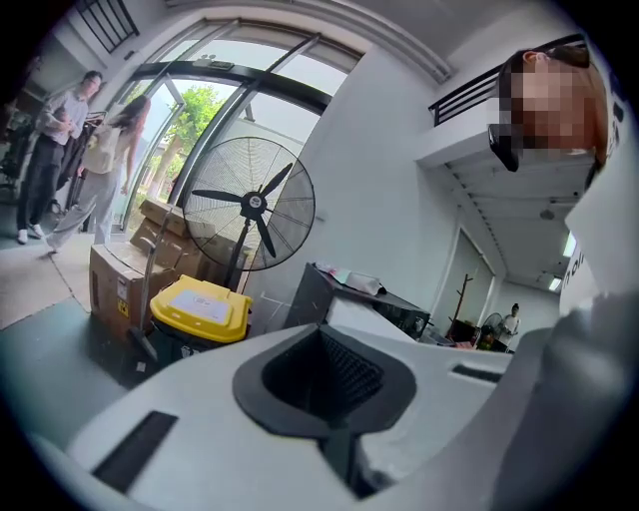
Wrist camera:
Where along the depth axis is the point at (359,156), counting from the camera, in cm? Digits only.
125

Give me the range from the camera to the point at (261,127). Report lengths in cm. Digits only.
127

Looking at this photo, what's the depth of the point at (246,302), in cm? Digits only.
73

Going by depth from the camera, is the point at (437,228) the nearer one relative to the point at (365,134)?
No

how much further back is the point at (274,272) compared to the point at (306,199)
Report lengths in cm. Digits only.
23

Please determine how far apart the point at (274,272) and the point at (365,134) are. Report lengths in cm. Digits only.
158

